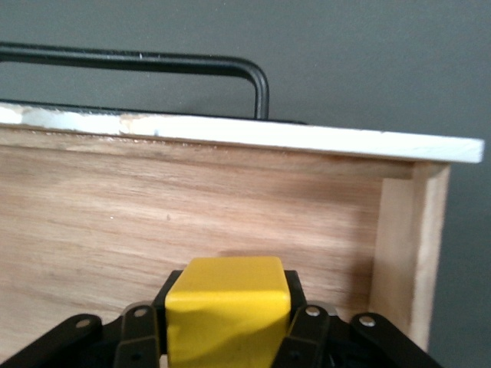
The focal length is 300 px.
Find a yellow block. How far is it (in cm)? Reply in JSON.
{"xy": [227, 303], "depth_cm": 12.4}
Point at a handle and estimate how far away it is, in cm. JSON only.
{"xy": [18, 53], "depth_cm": 16.1}
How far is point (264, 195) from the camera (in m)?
0.182
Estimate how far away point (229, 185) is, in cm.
18.2
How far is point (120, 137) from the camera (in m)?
0.141
